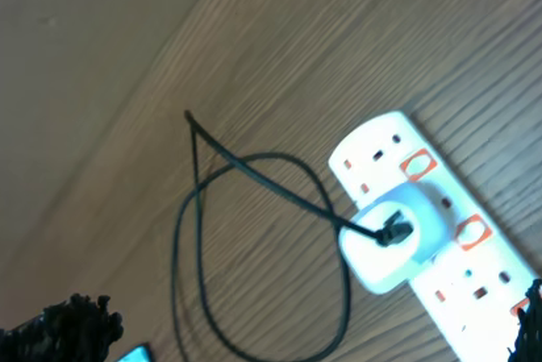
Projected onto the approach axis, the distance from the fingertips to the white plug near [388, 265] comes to 13.4 centimeters.
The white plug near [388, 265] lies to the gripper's right.
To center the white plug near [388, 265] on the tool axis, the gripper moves 4.2 centimeters right and 8.7 centimeters down.
